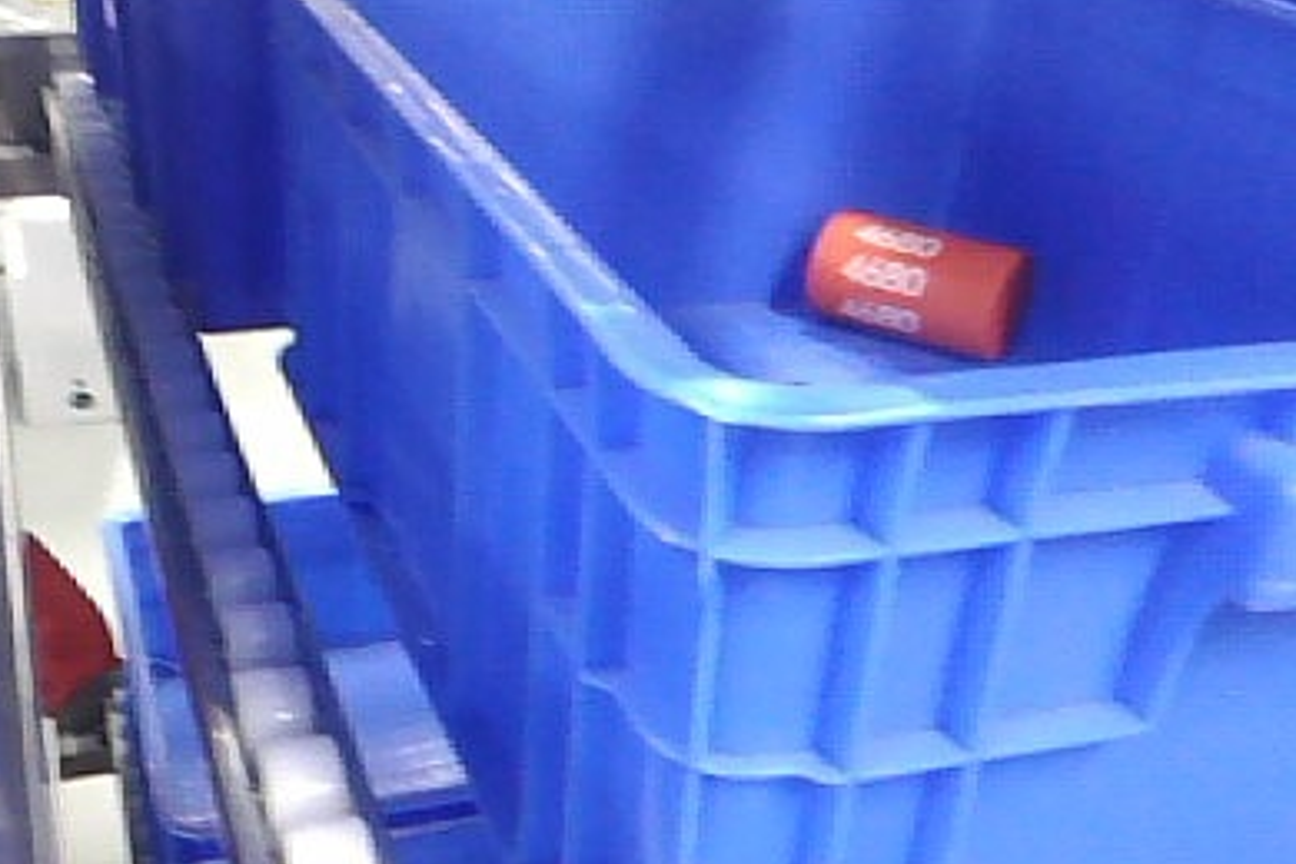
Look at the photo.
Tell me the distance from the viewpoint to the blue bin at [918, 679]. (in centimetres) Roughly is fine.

It's about 30 cm away.

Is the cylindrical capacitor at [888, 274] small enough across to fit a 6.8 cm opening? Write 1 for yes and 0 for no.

1

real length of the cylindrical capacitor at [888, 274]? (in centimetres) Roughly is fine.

I make the cylindrical capacitor at [888, 274] about 9 cm.

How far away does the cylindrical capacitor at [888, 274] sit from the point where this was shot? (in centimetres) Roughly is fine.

Around 69 cm.

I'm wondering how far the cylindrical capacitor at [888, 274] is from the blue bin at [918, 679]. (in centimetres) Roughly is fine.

I'd say 42 cm.

